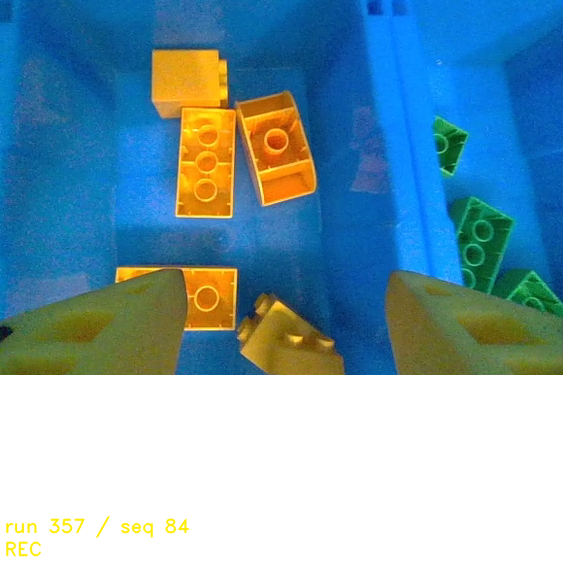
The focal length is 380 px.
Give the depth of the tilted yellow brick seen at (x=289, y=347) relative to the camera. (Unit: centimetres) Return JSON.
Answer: {"estimate_cm": 18.0}
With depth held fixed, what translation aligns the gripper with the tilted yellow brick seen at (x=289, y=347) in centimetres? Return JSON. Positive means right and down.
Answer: {"right_cm": 0.2, "down_cm": 9.2}
